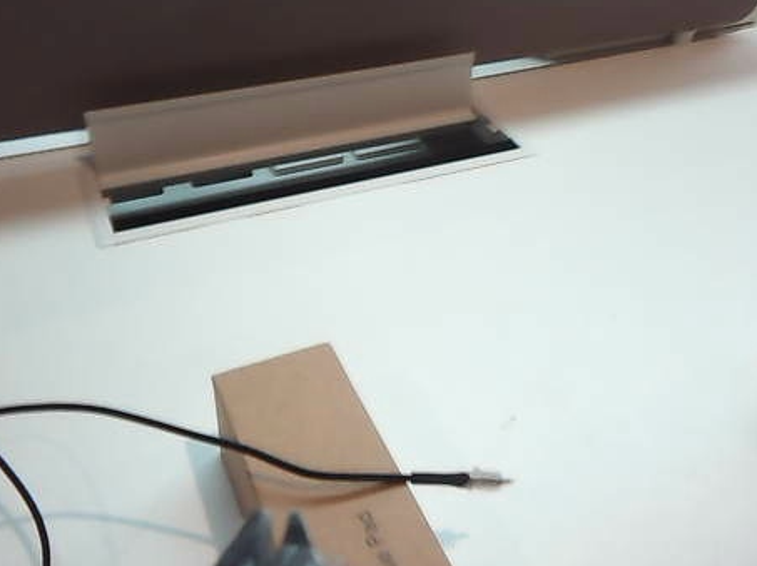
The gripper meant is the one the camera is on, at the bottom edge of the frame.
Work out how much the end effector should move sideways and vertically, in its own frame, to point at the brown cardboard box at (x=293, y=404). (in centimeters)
It's 2.1 centimeters to the left and 17.7 centimeters down.

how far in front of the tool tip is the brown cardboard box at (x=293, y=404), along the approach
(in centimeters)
Close to 22.4 centimeters.

